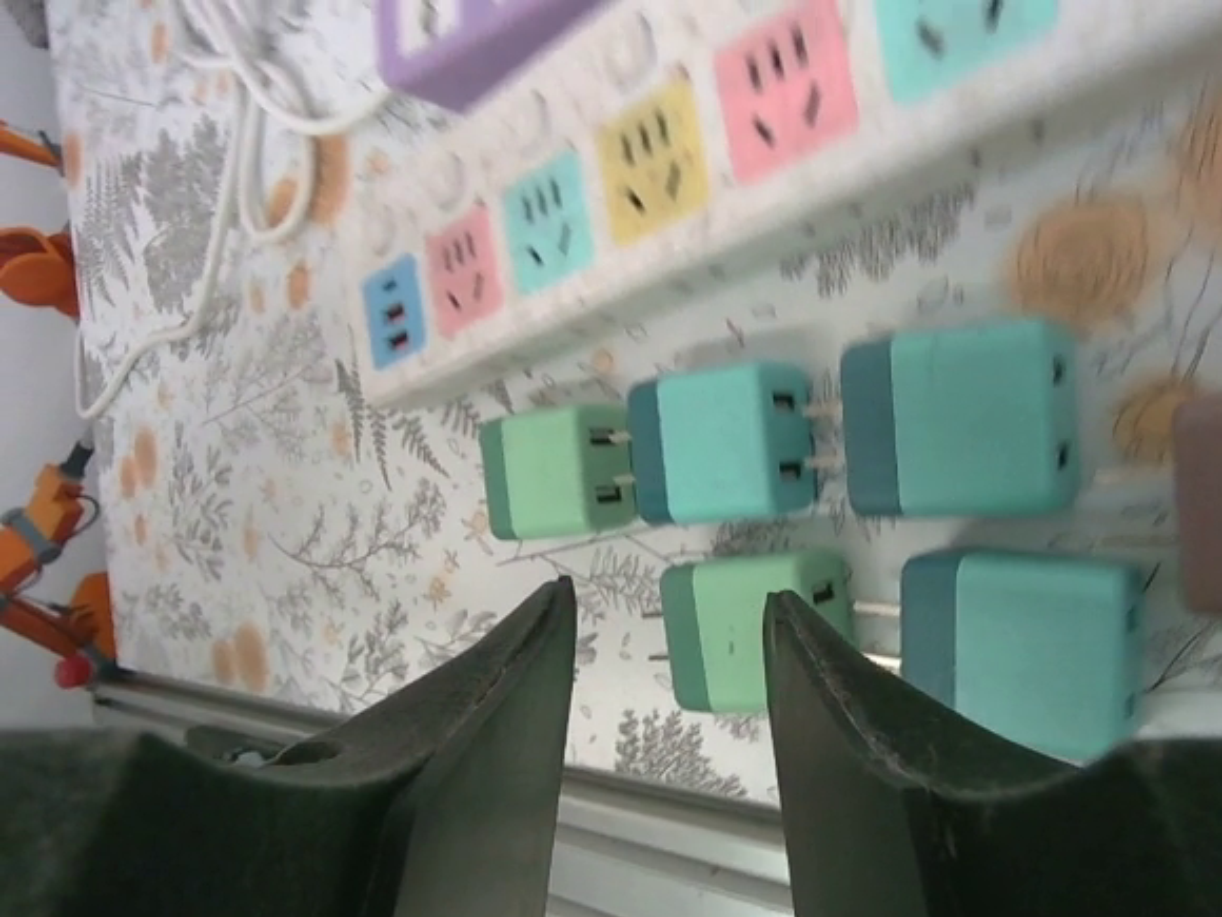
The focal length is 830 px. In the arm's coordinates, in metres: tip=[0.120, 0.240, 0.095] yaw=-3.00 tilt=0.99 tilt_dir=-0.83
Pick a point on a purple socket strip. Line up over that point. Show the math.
Purple socket strip: pixel (447, 51)
Spot straight below the gripper: (891, 550)
Offset right in the picture ~ -0.143 m
Offset up in the picture ~ 0.152 m
Picture right, in the arm's axes = (cos(yaw), sin(yaw)) = (cos(-3.00), sin(-3.00)) = (-0.990, -0.141)
Picture up, in the arm's axes = (-sin(yaw), cos(yaw)) = (0.141, -0.990)
Move = offset right * picture right + offset up * picture up = -0.143 * (-0.990, -0.141) + 0.152 * (0.141, -0.990) = (0.163, -0.130) m
Target = tip + move = (0.120, 0.240) + (0.163, -0.130) = (0.283, 0.110) m
Length of the move = sqrt(0.163**2 + (-0.130)**2) = 0.208 m
Already lined up (within 0.02 m)? 0.208 >= 0.02, so no
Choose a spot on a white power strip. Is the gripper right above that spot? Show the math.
White power strip: pixel (700, 138)
Spot straight below the gripper: (891, 550)
Offset right in the picture ~ -0.040 m
Offset up in the picture ~ 0.104 m
Picture right, in the arm's axes = (cos(yaw), sin(yaw)) = (cos(-3.00), sin(-3.00)) = (-0.990, -0.141)
Picture up, in the arm's axes = (-sin(yaw), cos(yaw)) = (0.141, -0.990)
Move = offset right * picture right + offset up * picture up = -0.040 * (-0.990, -0.141) + 0.104 * (0.141, -0.990) = (0.054, -0.097) m
Target = tip + move = (0.120, 0.240) + (0.054, -0.097) = (0.174, 0.143) m
Length of the move = sqrt(0.054**2 + (-0.097)**2) = 0.111 m
Lined up (within 0.02 m)? 0.111 >= 0.02, so no
